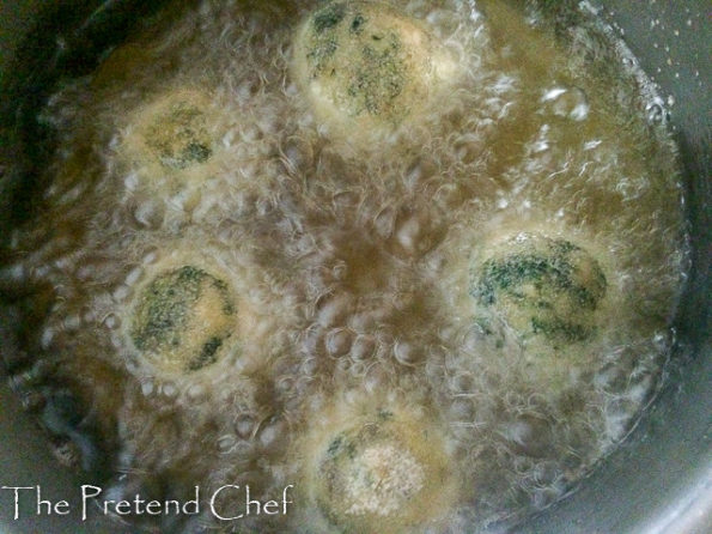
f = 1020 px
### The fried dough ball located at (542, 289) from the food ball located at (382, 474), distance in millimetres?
Straight line: 77 mm.

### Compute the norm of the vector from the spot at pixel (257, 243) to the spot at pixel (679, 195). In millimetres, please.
147 mm

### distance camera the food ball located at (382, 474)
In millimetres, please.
Depth: 317 mm.

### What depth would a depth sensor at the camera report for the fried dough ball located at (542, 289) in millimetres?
Roughly 321 mm.

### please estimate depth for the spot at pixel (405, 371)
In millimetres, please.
Its depth is about 343 mm.

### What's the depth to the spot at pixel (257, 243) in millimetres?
The spot at pixel (257, 243) sits about 350 mm away.

